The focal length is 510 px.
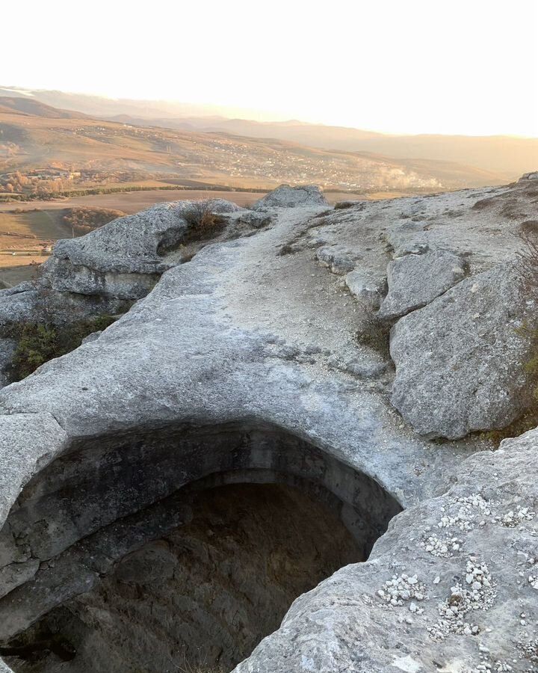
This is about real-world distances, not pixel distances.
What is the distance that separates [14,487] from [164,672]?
8.38 meters

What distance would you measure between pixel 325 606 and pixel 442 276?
8.26 m

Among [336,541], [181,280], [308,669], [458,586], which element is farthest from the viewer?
[181,280]

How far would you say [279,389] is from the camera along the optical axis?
1003 centimetres

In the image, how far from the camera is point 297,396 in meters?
9.87

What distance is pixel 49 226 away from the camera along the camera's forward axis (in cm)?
5800

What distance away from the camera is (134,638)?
42.7 ft

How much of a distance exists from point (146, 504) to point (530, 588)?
7.97 m

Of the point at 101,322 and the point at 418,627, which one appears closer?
the point at 418,627

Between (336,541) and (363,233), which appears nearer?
(336,541)

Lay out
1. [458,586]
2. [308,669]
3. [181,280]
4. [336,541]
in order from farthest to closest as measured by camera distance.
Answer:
1. [181,280]
2. [336,541]
3. [458,586]
4. [308,669]

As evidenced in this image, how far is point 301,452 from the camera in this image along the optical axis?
10477mm

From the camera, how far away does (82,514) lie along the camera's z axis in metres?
10.3

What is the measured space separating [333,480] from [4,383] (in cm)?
1149

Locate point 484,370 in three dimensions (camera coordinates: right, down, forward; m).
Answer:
(3.73, 0.59, 8.81)

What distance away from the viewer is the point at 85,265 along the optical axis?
19688mm

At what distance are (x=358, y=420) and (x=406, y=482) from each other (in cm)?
155

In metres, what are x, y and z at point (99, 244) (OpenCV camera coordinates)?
(-6.67, -3.59, 20.00)

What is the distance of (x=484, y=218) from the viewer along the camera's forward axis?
1573cm

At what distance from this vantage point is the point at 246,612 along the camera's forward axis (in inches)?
510

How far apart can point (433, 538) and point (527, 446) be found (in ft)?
7.40

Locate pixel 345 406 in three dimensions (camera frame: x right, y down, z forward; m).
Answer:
(1.44, 1.32, 9.59)

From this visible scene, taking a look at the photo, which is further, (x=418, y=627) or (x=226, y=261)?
(x=226, y=261)
